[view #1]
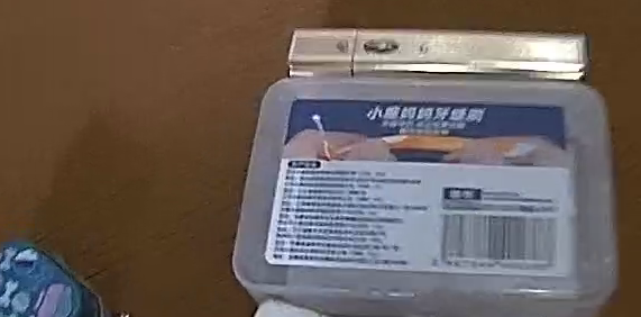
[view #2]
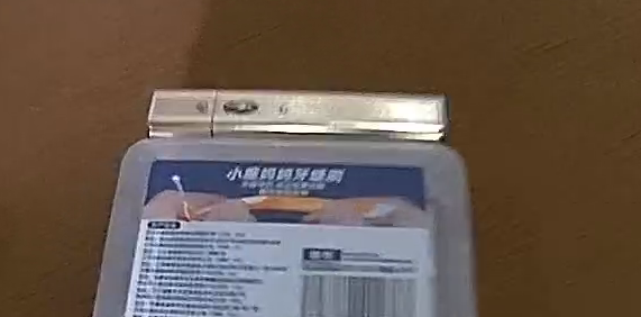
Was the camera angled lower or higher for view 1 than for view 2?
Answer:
lower
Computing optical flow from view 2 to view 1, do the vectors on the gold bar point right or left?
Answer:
right
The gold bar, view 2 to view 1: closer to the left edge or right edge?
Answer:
right edge
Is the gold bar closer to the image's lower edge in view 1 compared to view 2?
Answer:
no
